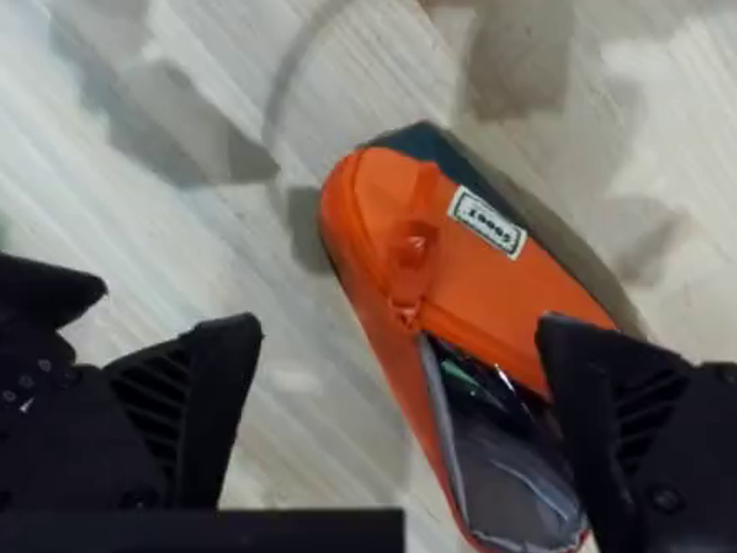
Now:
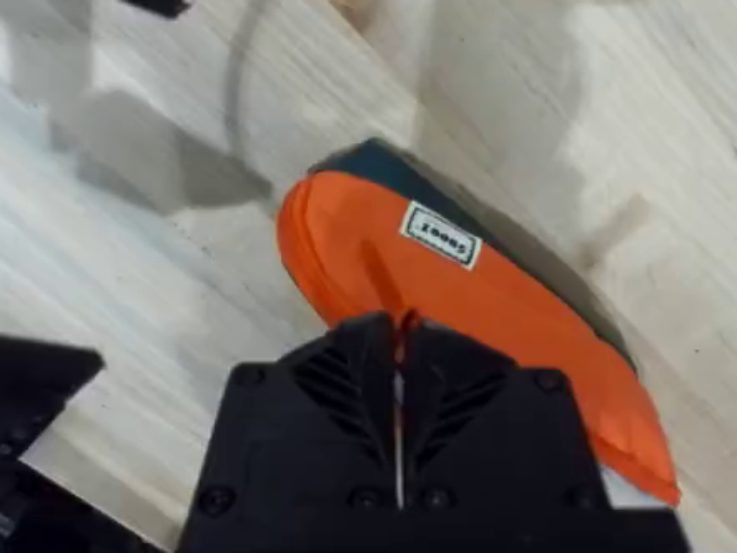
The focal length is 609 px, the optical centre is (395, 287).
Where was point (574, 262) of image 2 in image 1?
[614, 270]
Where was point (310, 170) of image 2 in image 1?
[359, 146]
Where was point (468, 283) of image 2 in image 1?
[510, 273]
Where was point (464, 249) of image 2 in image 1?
[509, 238]
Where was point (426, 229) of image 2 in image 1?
[473, 214]
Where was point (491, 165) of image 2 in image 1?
[540, 163]
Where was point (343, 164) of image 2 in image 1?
[394, 142]
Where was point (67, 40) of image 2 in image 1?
out of view
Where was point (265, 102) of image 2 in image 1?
[322, 72]
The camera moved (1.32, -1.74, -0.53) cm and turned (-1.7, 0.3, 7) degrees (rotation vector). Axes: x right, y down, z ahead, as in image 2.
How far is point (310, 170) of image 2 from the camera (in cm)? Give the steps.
Same point in image 1: (359, 146)
Lens distortion: small
Without the rotation = (359, 146) rotated by (1.7, -0.3, -7) degrees = (337, 133)
Shift in y = 133 − 170 = -37 px
Pixels from centre = 133 − 287 = -154 px
Depth = (focal length × move down − pixels from centre × move ahead) ÷ shift = (609 × (-1.74) − (-154) × (-0.53)) ÷ (-37) = (-1059.66 − 81.62) ÷ (-37) = -1141.28 ÷ (-37) = 30.8 cm
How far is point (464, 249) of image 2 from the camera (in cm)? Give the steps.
Same point in image 1: (509, 238)
Lens distortion: small
Without the rotation = (509, 238) rotated by (1.7, -0.3, -7) degrees = (498, 206)
Shift in y = 206 − 249 = -43 px
Pixels from centre = 206 − 287 = -81 px
Depth = (focal length × move down − pixels from centre × move ahead) ÷ shift = (609 × (-1.74) − (-81) × (-0.53)) ÷ (-43) = (-1059.66 − 42.93) ÷ (-43) = -1102.59 ÷ (-43) = 25.6 cm
